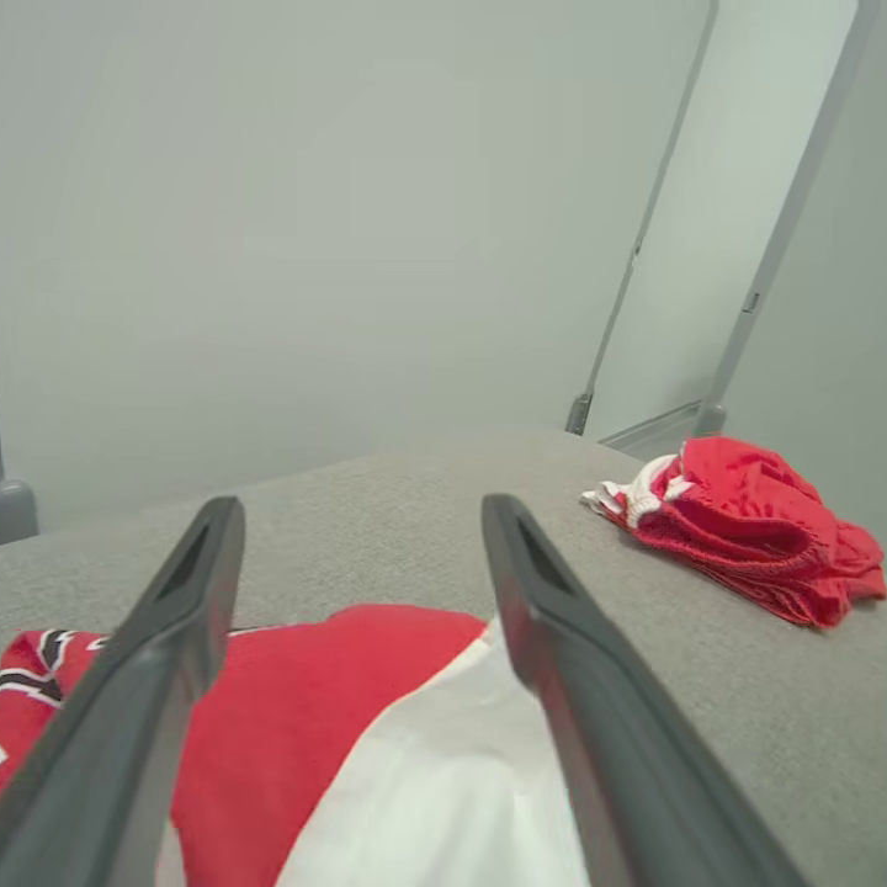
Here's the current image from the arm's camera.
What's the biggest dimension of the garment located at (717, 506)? 0.170 m
